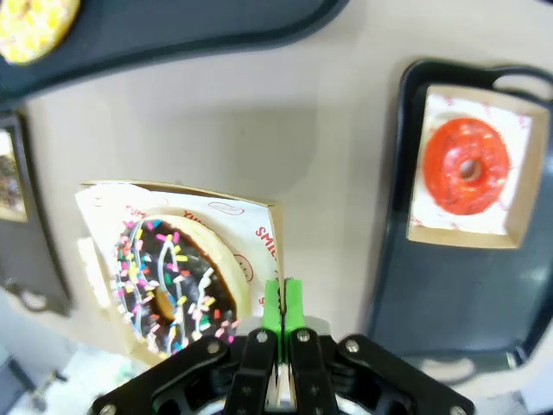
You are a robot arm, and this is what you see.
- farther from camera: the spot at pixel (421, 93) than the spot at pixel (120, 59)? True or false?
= False
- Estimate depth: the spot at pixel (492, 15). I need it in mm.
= 204
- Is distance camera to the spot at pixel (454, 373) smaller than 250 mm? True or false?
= False
